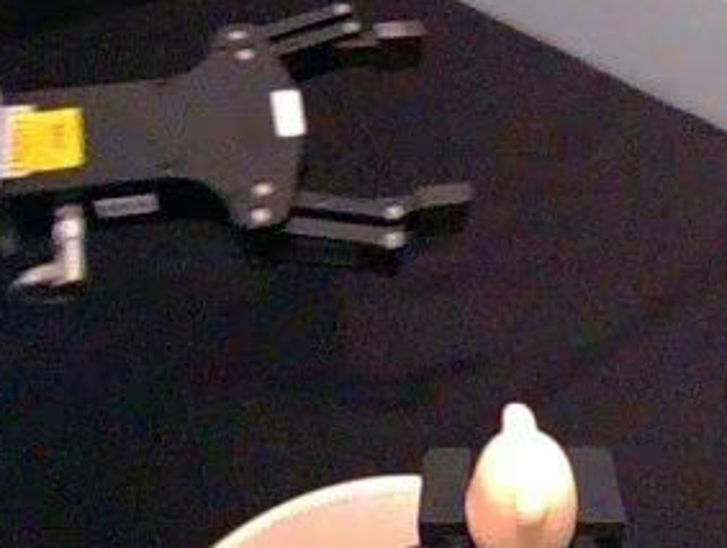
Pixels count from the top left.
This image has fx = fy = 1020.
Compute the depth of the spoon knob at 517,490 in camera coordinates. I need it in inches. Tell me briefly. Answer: About 5.5 inches from the camera.
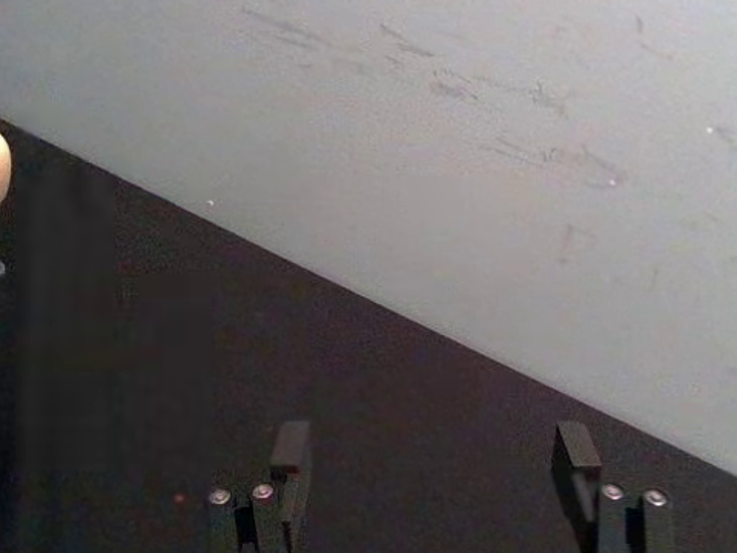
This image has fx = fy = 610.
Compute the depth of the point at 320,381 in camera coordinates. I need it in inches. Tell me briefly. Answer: About 14.4 inches from the camera.
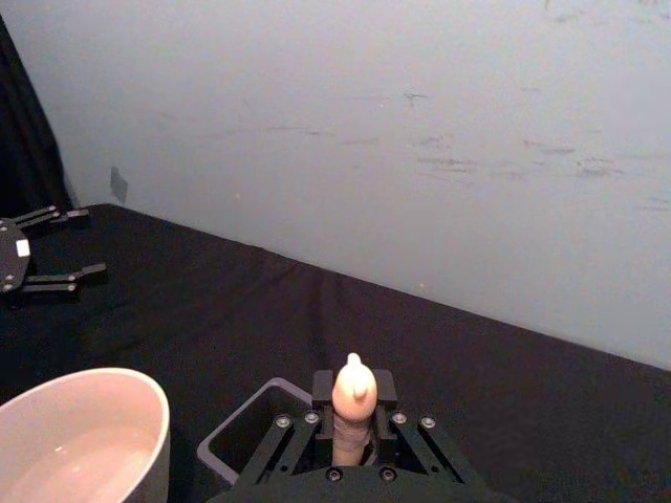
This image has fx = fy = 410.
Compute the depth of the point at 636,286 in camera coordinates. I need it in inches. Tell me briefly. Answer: About 13.7 inches from the camera.
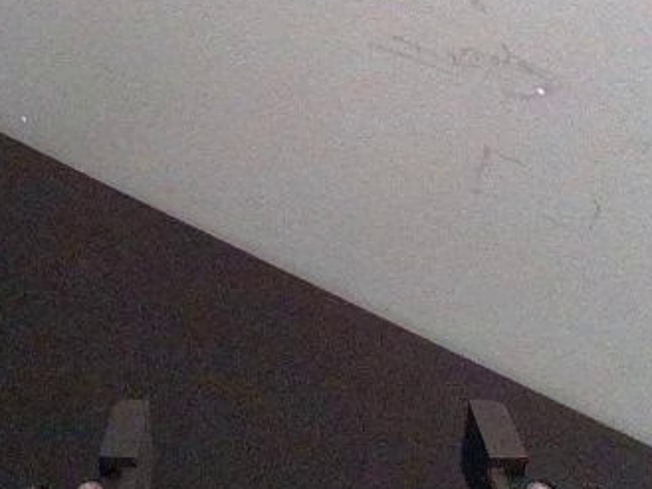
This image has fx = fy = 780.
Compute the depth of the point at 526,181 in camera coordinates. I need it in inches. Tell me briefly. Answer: About 16.1 inches from the camera.
